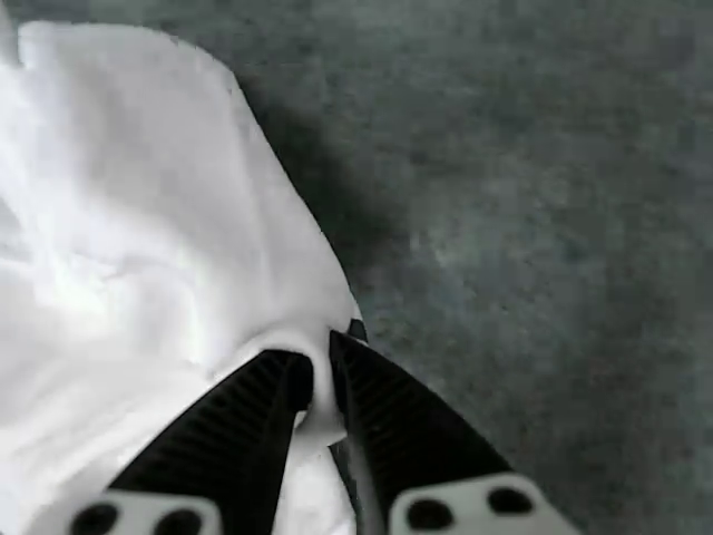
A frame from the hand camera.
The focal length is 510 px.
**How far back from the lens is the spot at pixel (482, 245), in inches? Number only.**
7.6

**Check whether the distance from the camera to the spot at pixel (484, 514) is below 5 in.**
Yep.

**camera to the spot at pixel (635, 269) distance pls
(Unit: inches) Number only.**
7.7

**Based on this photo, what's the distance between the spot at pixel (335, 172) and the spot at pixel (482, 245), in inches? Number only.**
2.5

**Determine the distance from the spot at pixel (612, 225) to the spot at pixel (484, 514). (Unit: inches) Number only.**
6.0

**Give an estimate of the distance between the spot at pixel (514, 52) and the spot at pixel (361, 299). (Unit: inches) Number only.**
4.1

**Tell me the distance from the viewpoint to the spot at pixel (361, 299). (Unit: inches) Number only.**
7.9

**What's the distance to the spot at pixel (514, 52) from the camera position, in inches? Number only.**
7.0

